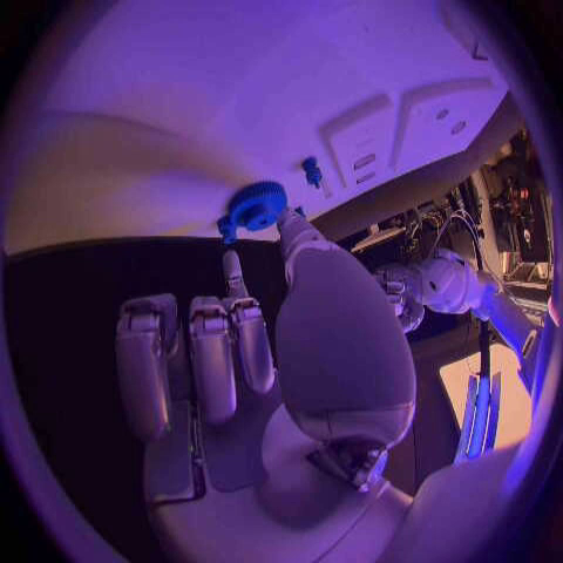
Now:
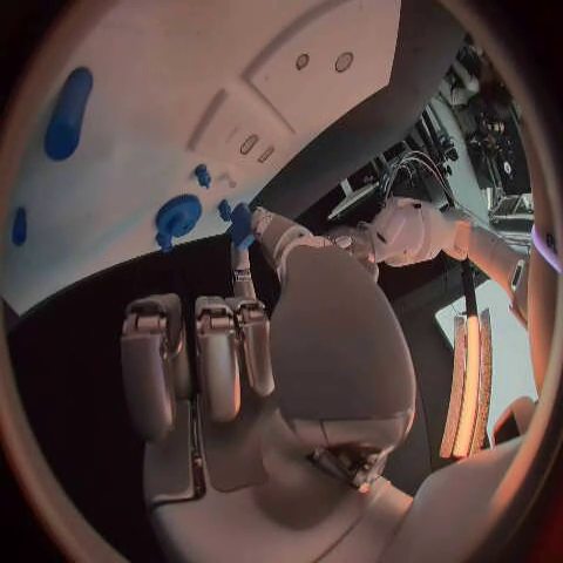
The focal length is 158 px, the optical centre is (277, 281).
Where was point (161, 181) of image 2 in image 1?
[268, 151]
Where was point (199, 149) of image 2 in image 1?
[333, 141]
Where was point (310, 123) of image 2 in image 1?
[405, 164]
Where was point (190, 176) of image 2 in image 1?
[296, 166]
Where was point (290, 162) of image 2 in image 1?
[368, 192]
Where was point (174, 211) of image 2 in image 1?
[258, 199]
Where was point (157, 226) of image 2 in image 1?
[227, 210]
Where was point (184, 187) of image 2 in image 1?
[281, 175]
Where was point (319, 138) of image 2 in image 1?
[399, 179]
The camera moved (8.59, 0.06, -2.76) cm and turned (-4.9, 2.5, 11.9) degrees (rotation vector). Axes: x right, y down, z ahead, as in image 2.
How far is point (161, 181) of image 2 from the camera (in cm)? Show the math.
Same point in image 1: (268, 151)
Lens distortion: too large to triangulate
Depth ≈ 11.6 cm
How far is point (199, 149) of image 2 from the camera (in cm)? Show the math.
Same point in image 1: (333, 141)
Lens distortion: too large to triangulate
Depth ≈ 11.1 cm
